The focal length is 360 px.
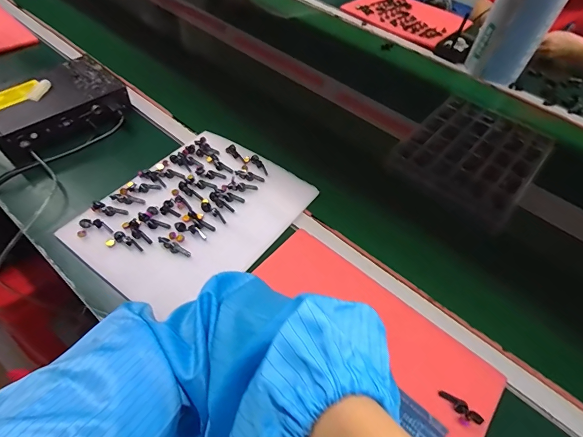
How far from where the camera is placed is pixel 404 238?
696mm

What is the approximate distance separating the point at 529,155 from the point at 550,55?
460 millimetres

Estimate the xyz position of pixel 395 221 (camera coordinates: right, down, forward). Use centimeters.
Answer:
(20.5, 0.6, 69.9)

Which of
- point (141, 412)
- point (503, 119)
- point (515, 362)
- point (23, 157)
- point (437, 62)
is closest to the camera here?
point (141, 412)

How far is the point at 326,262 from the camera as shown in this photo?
0.566 meters

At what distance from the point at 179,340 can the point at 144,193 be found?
1.350ft

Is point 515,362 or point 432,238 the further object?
point 432,238

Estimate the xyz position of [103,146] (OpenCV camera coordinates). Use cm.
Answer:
(-35.2, -13.4, 66.7)

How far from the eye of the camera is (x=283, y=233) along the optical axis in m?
0.584

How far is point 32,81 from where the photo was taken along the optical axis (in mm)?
680

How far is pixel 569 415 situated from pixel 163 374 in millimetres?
500

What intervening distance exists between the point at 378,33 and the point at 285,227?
0.808m

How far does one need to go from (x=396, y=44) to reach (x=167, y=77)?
0.690 m

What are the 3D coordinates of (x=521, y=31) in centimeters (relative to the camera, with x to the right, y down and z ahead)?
(54.8, -44.4, 84.9)

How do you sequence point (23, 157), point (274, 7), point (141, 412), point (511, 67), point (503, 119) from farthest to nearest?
1. point (274, 7)
2. point (511, 67)
3. point (503, 119)
4. point (23, 157)
5. point (141, 412)

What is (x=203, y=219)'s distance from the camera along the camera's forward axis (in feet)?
1.882

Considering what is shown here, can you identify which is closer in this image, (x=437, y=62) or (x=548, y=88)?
(x=548, y=88)

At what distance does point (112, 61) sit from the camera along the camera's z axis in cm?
95.8

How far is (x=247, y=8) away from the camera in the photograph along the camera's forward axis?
1.606 metres

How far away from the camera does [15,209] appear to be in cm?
61.6

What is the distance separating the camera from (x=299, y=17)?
1336 millimetres

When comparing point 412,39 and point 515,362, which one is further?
point 412,39

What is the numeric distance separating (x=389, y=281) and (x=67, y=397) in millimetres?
448
